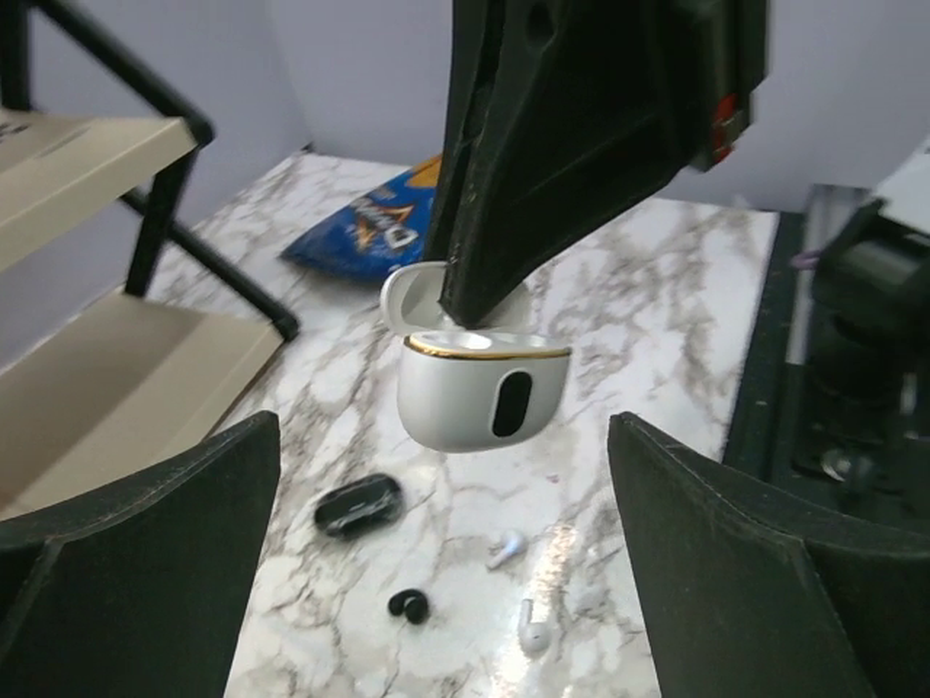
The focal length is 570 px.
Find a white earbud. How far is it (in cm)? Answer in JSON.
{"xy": [534, 636], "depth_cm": 34.1}
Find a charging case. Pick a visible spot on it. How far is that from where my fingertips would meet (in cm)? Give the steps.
Where the fingertips would meet: pixel (444, 428), depth ≈ 14.9 cm
Charging case: pixel (483, 388), depth ≈ 14.5 cm
Forward = object depth − fingertip depth = 14.5 − 14.9 = -0.4 cm
Right of the fingertips ≈ 1.0 cm
Down from the fingertips ≈ -1.0 cm
Distance = √(forward² + right² + down²) = √((-0.4)² + 1.0² + (-1.0)²) = 1.5 cm
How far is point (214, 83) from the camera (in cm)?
76.5
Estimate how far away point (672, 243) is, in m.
0.616
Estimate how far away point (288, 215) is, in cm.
76.6
